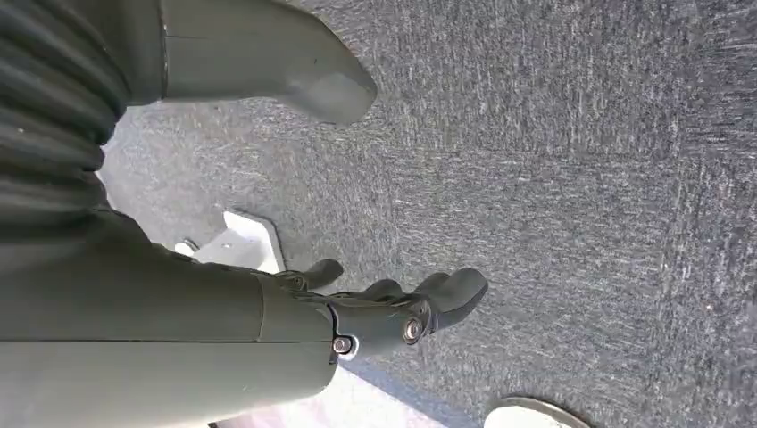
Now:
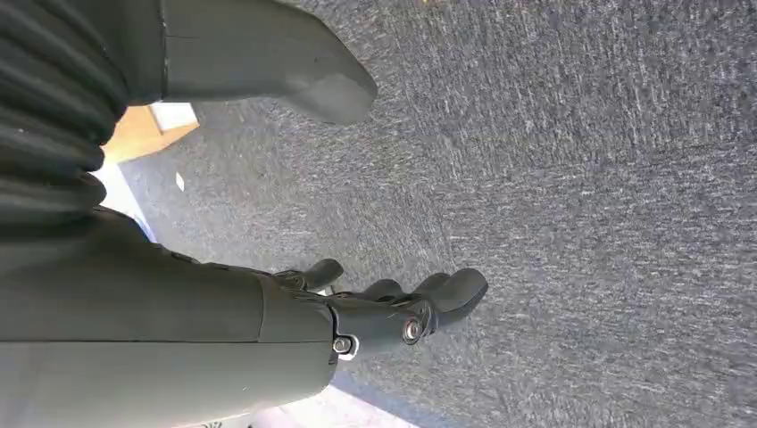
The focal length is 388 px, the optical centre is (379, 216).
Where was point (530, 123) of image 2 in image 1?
[485, 105]
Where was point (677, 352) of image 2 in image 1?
[570, 326]
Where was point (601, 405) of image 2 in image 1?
[503, 363]
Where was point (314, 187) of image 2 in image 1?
[270, 130]
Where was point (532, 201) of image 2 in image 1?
[474, 179]
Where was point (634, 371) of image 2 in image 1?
[534, 338]
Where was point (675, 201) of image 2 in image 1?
[593, 200]
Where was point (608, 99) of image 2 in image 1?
[556, 97]
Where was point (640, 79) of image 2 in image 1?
[586, 84]
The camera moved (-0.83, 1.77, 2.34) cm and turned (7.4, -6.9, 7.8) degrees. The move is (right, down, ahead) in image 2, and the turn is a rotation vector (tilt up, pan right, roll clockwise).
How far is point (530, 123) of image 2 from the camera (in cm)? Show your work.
Match in image 1: (485, 105)
Lens distortion: small
Corrected for the turn = (485, 105) rotated by (-7.4, 6.9, -7.8) degrees = (520, 138)
Shift in y = 138 − 123 = 15 px
Pixels from centre = 138 − 216 = -78 px
Depth = (focal length × move down − pixels from centre × move ahead) / shift = (388 × 1.77 − (-78) × 2.34) / 15 = (686.76 − (-182.52)) / 15 = 869.28 / 15 = 58.0 cm
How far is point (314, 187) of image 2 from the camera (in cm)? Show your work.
Match in image 1: (270, 130)
Lens distortion: small
Corrected for the turn = (270, 130) rotated by (-7.4, 6.9, -7.8) degrees = (314, 195)
Shift in y = 195 − 187 = 8 px, too small to triangulate
Depth ≈ 102.2 cm
